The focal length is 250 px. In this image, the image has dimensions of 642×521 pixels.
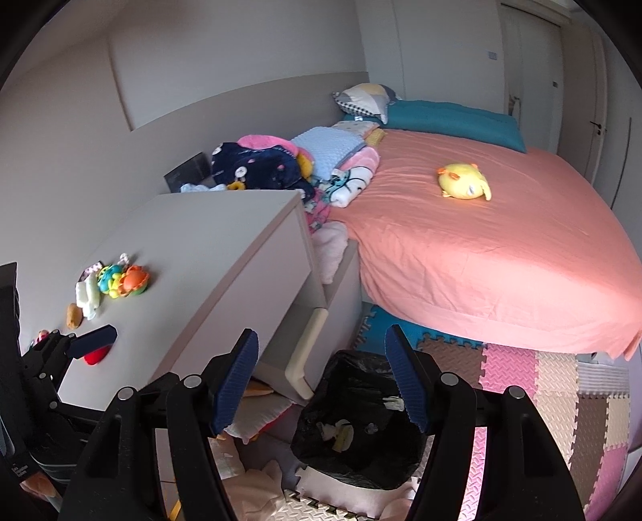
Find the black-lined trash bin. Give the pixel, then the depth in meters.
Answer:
(357, 425), 0.721 meters

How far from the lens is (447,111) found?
132.6 centimetres

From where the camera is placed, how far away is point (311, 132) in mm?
993

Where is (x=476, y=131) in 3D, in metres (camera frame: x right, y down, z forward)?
(1.087, -0.976, 1.271)

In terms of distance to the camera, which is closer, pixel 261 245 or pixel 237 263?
pixel 237 263

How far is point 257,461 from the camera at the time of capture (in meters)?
0.679

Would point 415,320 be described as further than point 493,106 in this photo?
No

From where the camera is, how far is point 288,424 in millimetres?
783

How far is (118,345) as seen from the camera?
0.724 ft

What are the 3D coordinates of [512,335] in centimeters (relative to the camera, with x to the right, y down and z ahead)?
(74.2, 25.3, 71.7)

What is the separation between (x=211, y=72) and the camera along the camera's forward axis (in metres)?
0.593

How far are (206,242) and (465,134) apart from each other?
5.882ft

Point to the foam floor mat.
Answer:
(554, 385)

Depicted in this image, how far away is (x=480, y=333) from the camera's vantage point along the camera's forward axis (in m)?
0.788

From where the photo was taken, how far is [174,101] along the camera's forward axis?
524 mm

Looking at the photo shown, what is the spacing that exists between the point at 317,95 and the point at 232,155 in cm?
97.6

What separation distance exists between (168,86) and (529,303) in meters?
1.355

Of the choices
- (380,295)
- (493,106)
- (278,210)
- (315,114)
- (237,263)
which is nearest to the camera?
(237,263)

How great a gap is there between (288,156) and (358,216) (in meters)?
0.301
